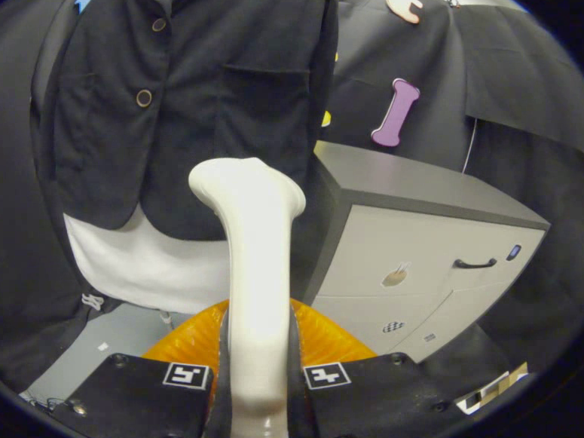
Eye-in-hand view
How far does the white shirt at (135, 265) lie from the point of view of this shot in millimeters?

316 mm

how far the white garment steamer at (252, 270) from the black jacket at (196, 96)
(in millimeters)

239 mm

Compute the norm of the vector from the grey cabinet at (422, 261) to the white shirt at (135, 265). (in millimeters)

416 mm

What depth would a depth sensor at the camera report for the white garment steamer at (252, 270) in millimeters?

116 mm

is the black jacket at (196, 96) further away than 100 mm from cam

Yes

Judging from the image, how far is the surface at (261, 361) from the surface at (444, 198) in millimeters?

303 mm

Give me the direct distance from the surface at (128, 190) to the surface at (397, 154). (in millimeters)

913 mm

